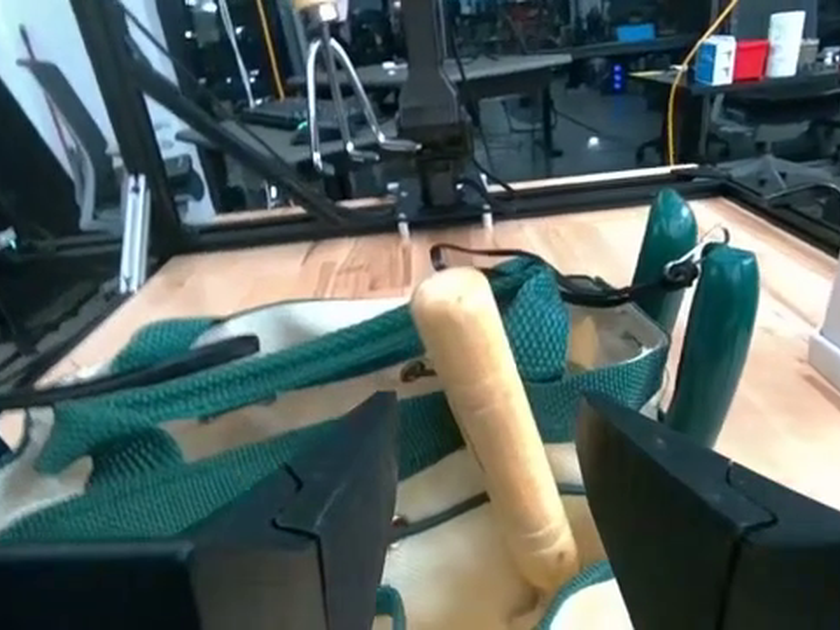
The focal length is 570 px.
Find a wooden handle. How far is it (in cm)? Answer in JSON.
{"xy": [454, 307], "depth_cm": 11.1}
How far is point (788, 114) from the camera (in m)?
3.11
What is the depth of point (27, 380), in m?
0.47
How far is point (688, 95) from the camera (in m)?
2.37
